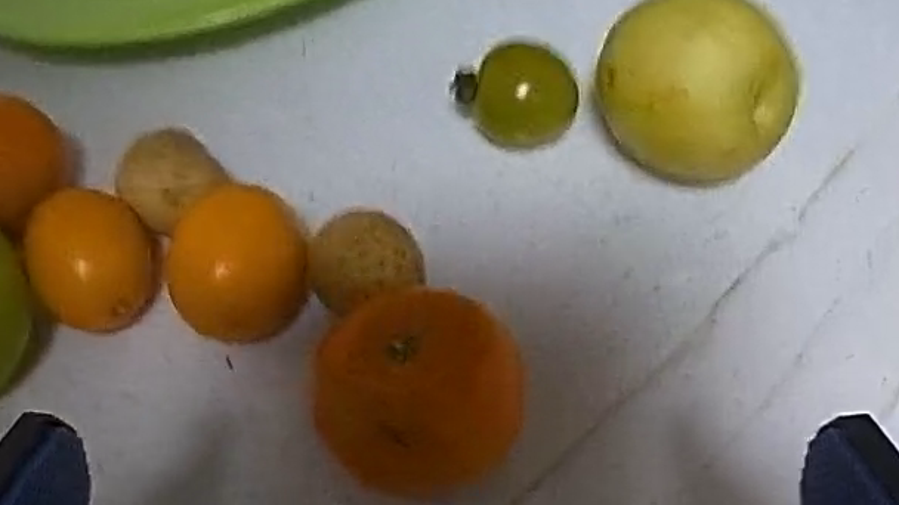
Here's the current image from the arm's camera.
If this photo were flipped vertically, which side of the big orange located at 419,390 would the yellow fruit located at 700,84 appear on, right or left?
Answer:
Right.
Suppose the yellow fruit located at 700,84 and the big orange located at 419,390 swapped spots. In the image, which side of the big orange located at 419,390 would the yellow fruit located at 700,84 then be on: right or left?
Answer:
Left.
